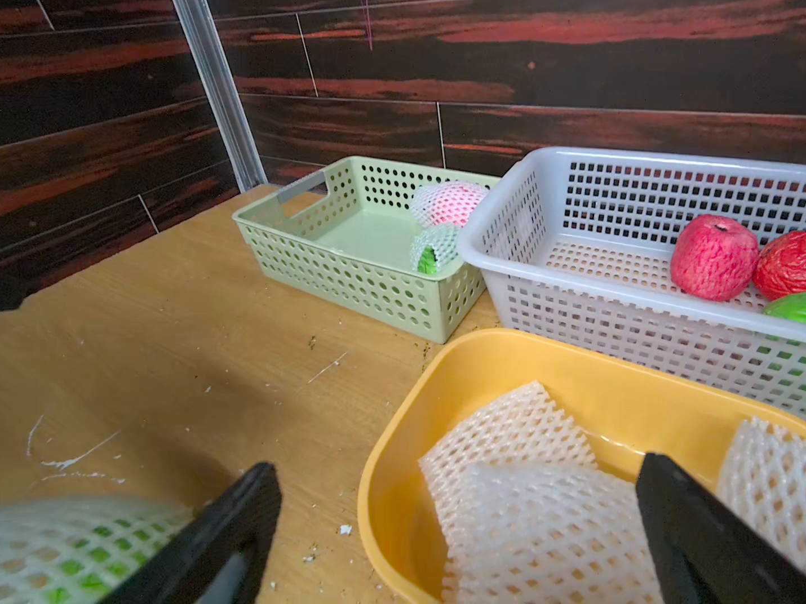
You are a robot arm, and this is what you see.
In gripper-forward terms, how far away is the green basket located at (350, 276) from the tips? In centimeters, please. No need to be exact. 28 centimeters.
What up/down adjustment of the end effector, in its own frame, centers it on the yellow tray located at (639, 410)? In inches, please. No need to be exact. Down 5 inches.
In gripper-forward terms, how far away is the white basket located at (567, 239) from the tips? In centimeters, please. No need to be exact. 40 centimeters.
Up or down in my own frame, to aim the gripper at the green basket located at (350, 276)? Down.
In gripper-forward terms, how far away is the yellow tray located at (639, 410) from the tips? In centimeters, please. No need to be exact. 13 centimeters.
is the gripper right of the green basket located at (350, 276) Yes.
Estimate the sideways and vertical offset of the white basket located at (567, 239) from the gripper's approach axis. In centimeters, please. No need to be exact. Right 15 centimeters / down 11 centimeters.
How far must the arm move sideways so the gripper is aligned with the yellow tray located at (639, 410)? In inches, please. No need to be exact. Right 5 inches.
